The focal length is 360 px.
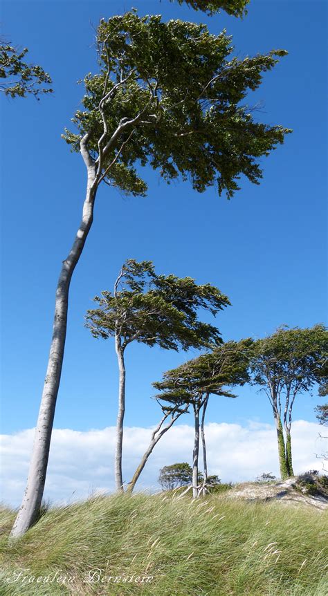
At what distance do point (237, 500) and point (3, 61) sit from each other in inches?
441

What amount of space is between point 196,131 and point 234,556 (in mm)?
8984

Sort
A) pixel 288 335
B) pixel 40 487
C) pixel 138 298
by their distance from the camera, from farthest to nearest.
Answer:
pixel 288 335
pixel 138 298
pixel 40 487

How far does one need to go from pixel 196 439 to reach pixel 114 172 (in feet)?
59.3

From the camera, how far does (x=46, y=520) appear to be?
558 cm

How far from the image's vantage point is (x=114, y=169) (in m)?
11.1

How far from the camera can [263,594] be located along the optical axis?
4.20 m

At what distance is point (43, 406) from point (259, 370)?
87.1 feet

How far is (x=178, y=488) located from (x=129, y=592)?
3723mm

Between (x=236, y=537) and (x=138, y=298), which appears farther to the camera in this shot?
(x=138, y=298)

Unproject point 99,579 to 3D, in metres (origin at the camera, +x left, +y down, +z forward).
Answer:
(0.76, 3.33, 4.23)

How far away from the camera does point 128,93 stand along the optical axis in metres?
9.86

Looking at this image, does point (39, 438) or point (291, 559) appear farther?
point (39, 438)

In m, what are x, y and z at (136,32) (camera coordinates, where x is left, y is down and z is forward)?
(0.62, -6.06, 8.18)

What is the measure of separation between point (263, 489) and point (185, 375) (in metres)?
10.0

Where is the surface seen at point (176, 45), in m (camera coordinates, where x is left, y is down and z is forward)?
(-0.27, -5.64, 8.02)

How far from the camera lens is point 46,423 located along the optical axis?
6230mm

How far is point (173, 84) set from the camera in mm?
8672

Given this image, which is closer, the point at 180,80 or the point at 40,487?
the point at 40,487

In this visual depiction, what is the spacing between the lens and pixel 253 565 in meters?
4.59

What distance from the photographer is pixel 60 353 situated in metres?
6.83

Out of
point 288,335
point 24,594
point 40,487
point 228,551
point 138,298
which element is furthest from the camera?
point 288,335

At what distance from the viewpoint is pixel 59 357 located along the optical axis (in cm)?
680
